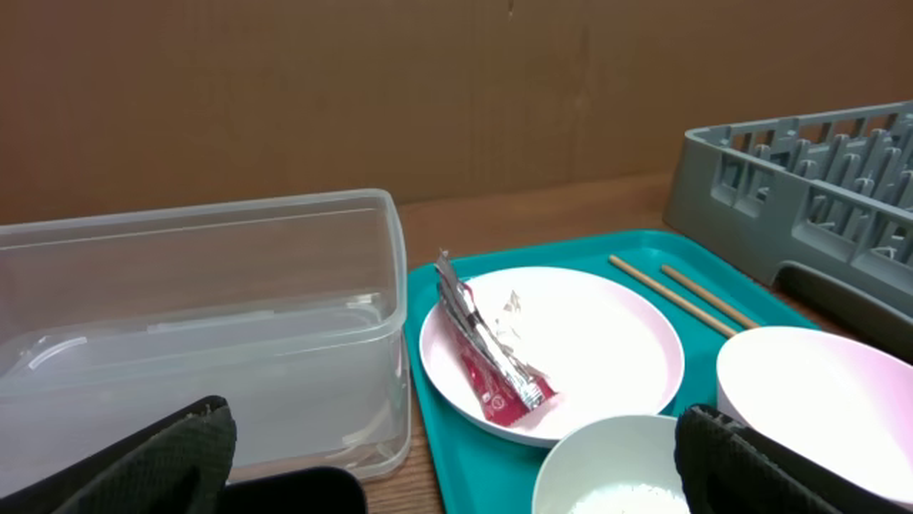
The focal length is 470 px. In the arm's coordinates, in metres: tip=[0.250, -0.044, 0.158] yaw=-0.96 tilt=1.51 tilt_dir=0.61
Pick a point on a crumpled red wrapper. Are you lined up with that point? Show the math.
Crumpled red wrapper: pixel (485, 354)
Going straight down, the gripper lands: below the image
Offset right in the image: about 0.015 m
Offset up in the image: about 0.166 m
Image right, in the arm's axes = (cos(yaw), sin(yaw)) = (cos(-0.96), sin(-0.96)) = (0.574, -0.819)
Image up, in the arm's axes = (-sin(yaw), cos(yaw)) = (0.819, 0.574)
Move = offset right * image right + offset up * image up = 0.015 * (0.574, -0.819) + 0.166 * (0.819, 0.574) = (0.145, 0.083) m
Goal = tip + move = (0.250, -0.044) + (0.145, 0.083) = (0.395, 0.039) m
Distance to move = sqrt(0.145^2 + 0.083^2) = 0.167 m
Lined up (within 0.02 m)? 0.167 >= 0.02, so no
